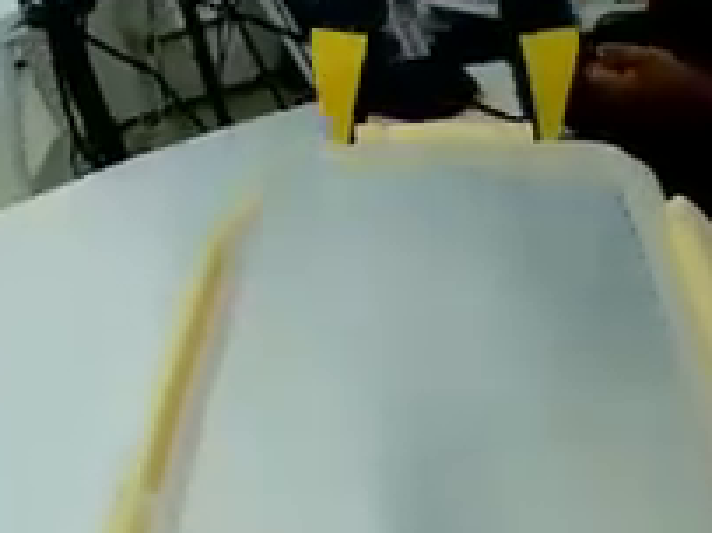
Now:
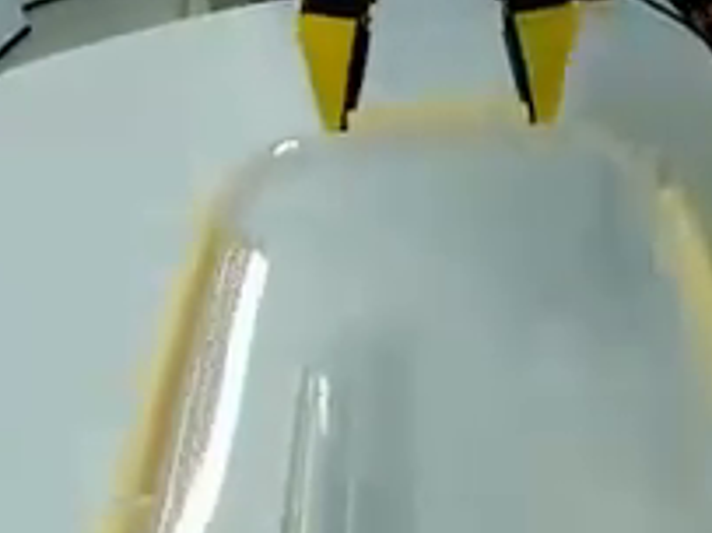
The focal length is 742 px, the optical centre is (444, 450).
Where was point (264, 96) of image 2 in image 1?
[70, 364]
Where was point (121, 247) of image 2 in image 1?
out of view
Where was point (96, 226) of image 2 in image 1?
out of view
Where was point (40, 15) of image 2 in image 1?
out of view
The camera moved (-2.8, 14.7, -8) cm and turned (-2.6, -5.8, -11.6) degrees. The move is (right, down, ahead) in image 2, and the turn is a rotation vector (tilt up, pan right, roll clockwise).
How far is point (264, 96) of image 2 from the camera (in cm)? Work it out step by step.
Same point in image 1: (70, 364)
Lens distortion: too large to triangulate
Depth by eye ≈ 46.7 cm
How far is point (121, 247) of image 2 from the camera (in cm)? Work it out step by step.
Same point in image 1: out of view, so can't triangulate
Depth by eye ≈ 36.9 cm
